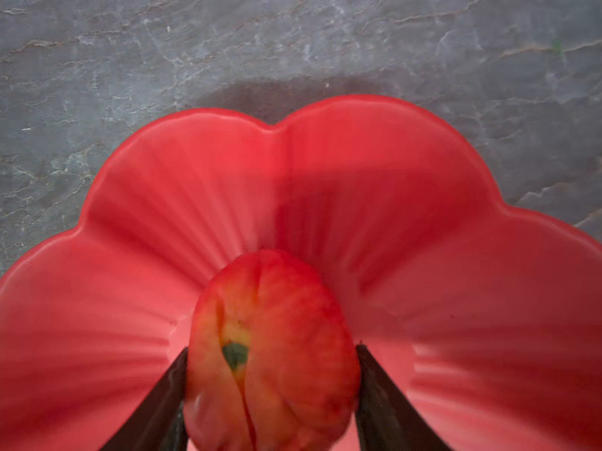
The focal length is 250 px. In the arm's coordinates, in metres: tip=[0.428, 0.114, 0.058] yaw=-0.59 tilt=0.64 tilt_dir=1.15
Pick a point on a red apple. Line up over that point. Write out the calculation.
Red apple: pixel (272, 373)
Where the gripper would land: (266, 364)
Gap right in the image ≈ 0.005 m
Gap up in the image ≈ 0.007 m, after correcting for the viewing angle (in raw pixels, the point is below the landing spot)
Image right, in the arm's axes = (cos(yaw), sin(yaw)) = (cos(-0.59), sin(-0.59)) = (0.831, -0.556)
Image up, in the arm's axes = (-sin(yaw), cos(yaw)) = (0.556, 0.831)
Move = gap right × image right + gap up × image up = 0.005 × (0.831, -0.556) + 0.007 × (0.556, 0.831) = (0.008, 0.003) m
Goal = tip + move = (0.428, 0.114) + (0.008, 0.003) = (0.436, 0.117) m
Length of the move = √(0.008² + 0.003²) = 0.009 m
Lined up to begin with (within 0.02 m)? 0.009 < 0.02, so yes
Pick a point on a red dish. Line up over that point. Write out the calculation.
Red dish: pixel (488, 303)
Where the gripper would land: (266, 364)
Gap right in the image ≈ 0.092 m
Gap up in the image ≈ 0.018 m
Image right, in the arm's axes = (cos(yaw), sin(yaw)) = (cos(-0.59), sin(-0.59)) = (0.831, -0.556)
Image up, in the arm's axes = (-sin(yaw), cos(yaw)) = (0.556, 0.831)
Move = gap right × image right + gap up × image up = 0.092 × (0.831, -0.556) + 0.018 × (0.556, 0.831) = (0.086, -0.036) m
Goal = tip + move = (0.428, 0.114) + (0.086, -0.036) = (0.514, 0.078) m
Length of the move = √(0.086² + (-0.036)²) = 0.093 m
Lined up to begin with (within 0.02 m)? 0.093 ≥ 0.02, so no
